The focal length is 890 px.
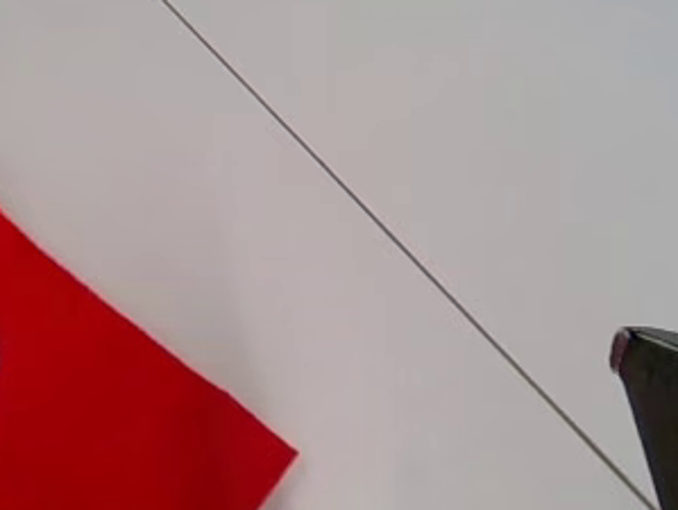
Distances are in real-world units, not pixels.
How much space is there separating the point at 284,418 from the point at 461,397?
42 millimetres

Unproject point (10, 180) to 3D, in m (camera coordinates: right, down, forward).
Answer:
(-0.069, -0.016, 0.181)

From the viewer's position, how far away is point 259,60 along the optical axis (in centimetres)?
24.1

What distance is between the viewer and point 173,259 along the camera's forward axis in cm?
18.6

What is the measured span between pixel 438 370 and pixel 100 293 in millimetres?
74

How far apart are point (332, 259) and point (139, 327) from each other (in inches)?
2.06

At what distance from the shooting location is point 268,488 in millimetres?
161

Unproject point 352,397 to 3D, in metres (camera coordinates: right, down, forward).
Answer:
(0.003, 0.029, 0.182)

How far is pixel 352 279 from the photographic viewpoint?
20.4cm

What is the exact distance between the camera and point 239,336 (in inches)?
7.09

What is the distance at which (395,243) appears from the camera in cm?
21.7

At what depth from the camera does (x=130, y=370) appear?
0.164 m

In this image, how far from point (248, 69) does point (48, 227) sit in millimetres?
81

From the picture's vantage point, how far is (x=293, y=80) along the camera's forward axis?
0.793 feet

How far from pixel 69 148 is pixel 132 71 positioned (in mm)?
35

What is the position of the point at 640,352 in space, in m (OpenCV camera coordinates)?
(0.032, 0.011, 0.102)

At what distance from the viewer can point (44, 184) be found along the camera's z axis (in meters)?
0.184
